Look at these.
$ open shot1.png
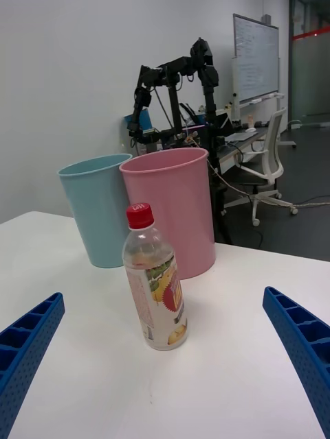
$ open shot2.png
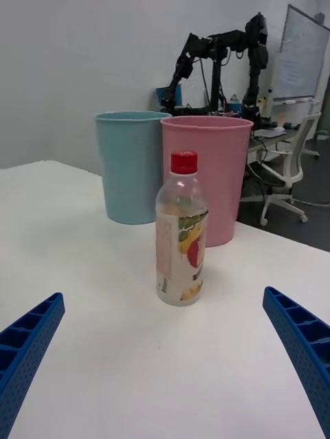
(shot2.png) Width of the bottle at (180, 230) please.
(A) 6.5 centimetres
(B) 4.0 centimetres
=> A
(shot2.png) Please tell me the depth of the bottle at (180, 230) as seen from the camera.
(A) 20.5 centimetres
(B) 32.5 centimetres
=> B
